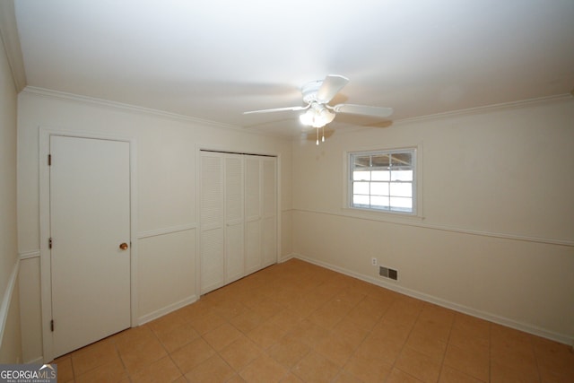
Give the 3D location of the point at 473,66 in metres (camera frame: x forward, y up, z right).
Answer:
(1.64, 0.91, 1.37)

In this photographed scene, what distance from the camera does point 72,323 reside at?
2.18 metres

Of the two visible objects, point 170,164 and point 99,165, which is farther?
point 170,164

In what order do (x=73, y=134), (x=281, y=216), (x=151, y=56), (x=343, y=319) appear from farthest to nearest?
(x=281, y=216) > (x=343, y=319) > (x=73, y=134) > (x=151, y=56)

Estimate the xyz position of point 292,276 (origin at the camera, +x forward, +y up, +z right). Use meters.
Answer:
(3.81, -1.45, 0.10)

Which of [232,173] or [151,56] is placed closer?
[151,56]

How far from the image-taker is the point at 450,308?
113 inches

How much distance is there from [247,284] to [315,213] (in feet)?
5.74

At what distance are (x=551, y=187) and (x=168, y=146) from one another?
4.26 metres

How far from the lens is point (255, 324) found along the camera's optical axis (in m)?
2.60

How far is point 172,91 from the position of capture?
2047 mm

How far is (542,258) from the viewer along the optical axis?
2.38 meters

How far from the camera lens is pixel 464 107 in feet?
8.48

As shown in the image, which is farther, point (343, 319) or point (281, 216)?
point (281, 216)

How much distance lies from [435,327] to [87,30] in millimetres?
3891

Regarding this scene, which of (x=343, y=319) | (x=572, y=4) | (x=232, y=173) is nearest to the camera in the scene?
(x=572, y=4)

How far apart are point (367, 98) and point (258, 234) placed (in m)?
2.80

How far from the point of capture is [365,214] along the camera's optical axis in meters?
3.62

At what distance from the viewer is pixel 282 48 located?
139 centimetres

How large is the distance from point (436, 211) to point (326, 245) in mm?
1875

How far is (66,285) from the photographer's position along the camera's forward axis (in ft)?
7.05

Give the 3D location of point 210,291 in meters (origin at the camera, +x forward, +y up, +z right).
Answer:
(3.30, -1.47, -1.13)

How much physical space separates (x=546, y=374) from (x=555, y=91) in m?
2.54
